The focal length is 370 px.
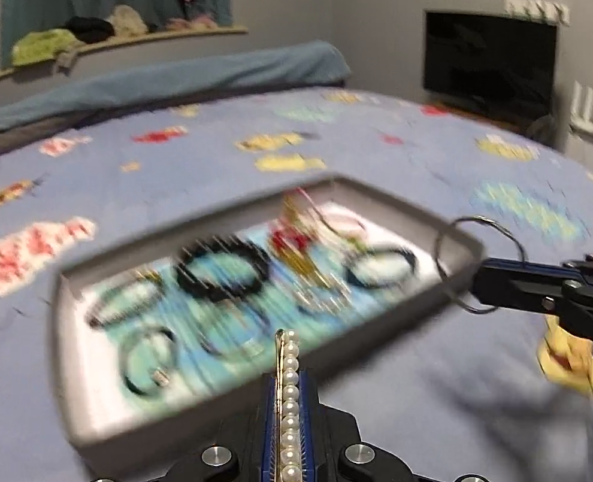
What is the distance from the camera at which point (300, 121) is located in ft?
2.58

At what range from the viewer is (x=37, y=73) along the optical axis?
159.9cm

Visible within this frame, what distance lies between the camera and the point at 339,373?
0.20 metres

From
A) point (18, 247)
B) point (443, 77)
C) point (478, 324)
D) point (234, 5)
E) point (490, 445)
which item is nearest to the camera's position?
point (490, 445)

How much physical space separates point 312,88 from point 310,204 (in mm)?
1033

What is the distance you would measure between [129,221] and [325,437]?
37.6 cm

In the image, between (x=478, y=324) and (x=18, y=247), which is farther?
(x=18, y=247)

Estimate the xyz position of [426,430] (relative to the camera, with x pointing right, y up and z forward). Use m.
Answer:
(0.070, -0.097, 0.167)

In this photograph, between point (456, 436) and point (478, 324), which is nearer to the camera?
point (456, 436)

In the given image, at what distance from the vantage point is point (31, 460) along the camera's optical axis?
0.454 feet

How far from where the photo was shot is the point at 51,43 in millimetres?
1536

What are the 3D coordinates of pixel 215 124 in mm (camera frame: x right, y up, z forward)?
(-182, 271, 803)

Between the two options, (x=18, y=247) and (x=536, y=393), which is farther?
(x=18, y=247)

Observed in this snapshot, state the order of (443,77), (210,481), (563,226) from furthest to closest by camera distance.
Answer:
(443,77) > (563,226) > (210,481)

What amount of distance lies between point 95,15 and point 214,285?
2753 millimetres

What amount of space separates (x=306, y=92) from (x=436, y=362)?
113.4 centimetres

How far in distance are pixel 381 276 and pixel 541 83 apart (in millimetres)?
1440

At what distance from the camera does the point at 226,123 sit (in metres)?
0.80

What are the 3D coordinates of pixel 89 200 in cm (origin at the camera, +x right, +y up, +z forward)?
(-28.8, 6.5, 45.8)

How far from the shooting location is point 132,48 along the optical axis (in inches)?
73.44

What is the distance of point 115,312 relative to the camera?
0.842ft

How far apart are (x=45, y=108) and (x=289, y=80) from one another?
821 millimetres

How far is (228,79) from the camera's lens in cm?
115.1
